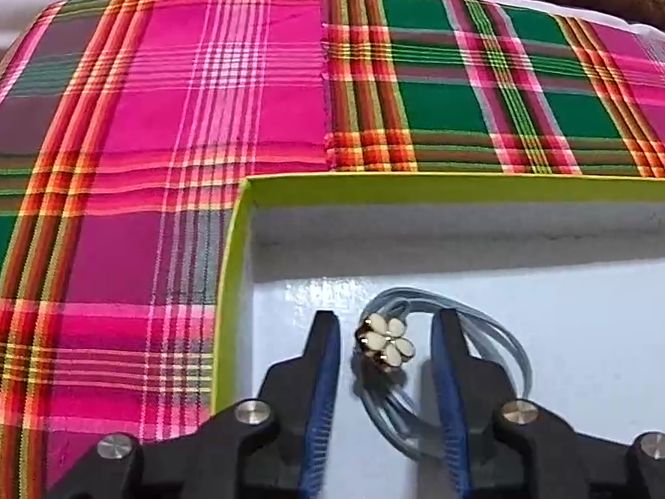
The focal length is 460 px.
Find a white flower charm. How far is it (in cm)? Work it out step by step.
Pixel: (383, 340)
Opposite edges: (371, 313), (398, 367)
Apparent size = sqrt((398 - 371)**2 + (367 - 313)**2) = 60 px
True size ~ 1.6 cm
Depth = focal length * true size / apparent size = 460 * 1.6 / 60 = 12.3 cm
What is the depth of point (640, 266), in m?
0.16
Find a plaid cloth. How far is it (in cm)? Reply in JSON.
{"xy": [50, 313], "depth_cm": 11.9}
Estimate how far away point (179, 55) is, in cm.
19.3
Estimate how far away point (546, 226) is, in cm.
15.5
